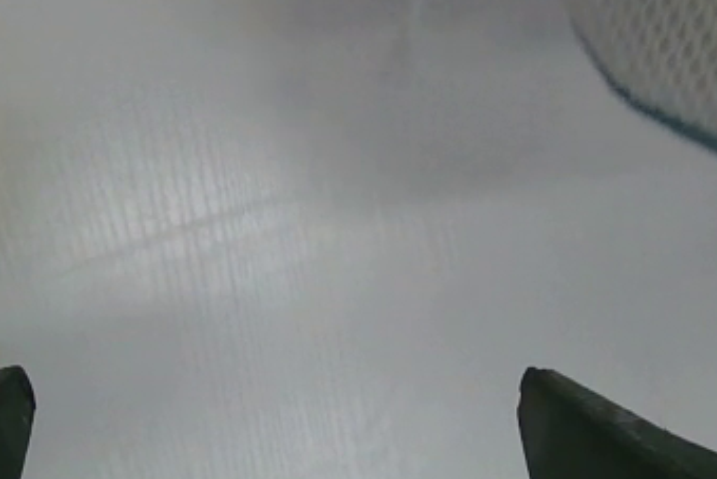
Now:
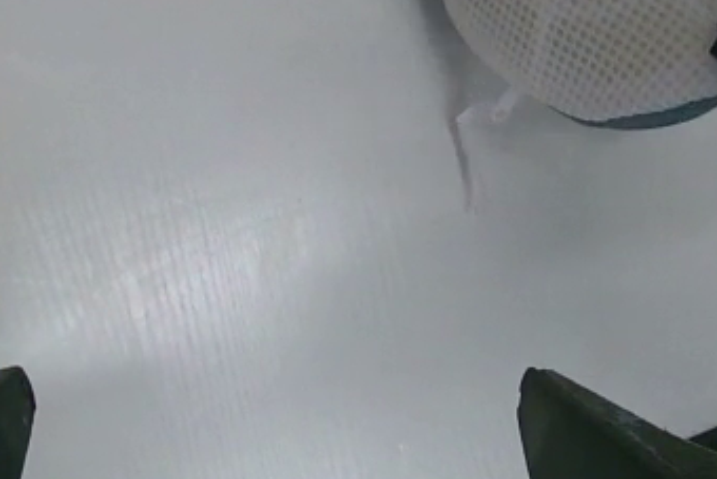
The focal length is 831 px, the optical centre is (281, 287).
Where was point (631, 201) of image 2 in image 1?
[692, 239]
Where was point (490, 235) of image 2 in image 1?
[536, 276]
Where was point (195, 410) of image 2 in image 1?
[214, 461]
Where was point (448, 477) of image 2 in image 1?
out of view
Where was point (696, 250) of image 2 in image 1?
out of view
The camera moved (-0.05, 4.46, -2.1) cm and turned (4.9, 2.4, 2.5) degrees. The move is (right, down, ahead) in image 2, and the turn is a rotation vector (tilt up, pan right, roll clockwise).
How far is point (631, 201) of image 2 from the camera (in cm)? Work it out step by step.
In image 1: (692, 239)
Lens distortion: small
Without the rotation = (692, 239) rotated by (-4.9, -2.4, -2.5) degrees = (648, 294)
Shift in y = 294 - 201 = 93 px
Pixels from centre = 294 - 287 = 7 px
Depth = (focal length · move down - pixels from centre · move ahead) / shift = (831 · 4.46 - 7 · (-2.1)) / 93 = (3706.26 - (-14.7)) / 93 = 3720.96 / 93 = 40.0 cm
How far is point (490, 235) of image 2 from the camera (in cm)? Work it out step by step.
In image 1: (536, 276)
Lens distortion: small
Without the rotation = (536, 276) rotated by (-4.9, -2.4, -2.5) degrees = (500, 337)
Shift in y = 337 - 235 = 102 px
Pixels from centre = 337 - 287 = 50 px
Depth = (focal length · move down - pixels from centre · move ahead) / shift = (831 · 4.46 - 50 · (-2.1)) / 102 = (3706.26 - (-105)) / 102 = 3811.26 / 102 = 37.4 cm
